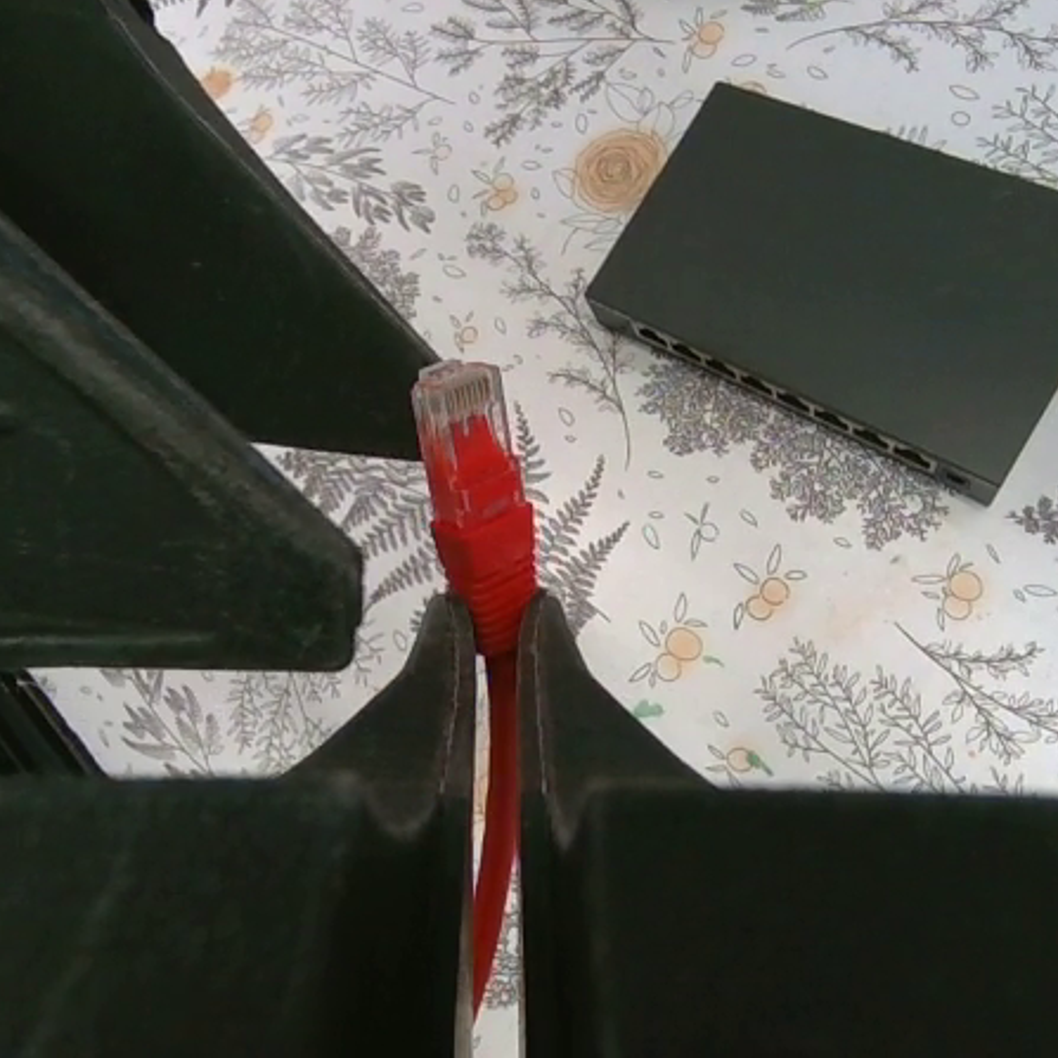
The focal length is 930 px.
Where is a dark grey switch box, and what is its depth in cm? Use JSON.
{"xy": [898, 289], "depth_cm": 31.0}
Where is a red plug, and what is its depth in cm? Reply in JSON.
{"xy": [481, 514], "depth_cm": 13.4}
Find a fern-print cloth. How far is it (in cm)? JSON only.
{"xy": [472, 93], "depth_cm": 42.4}
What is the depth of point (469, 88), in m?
0.425
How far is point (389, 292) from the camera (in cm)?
40.9
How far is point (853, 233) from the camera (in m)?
0.320
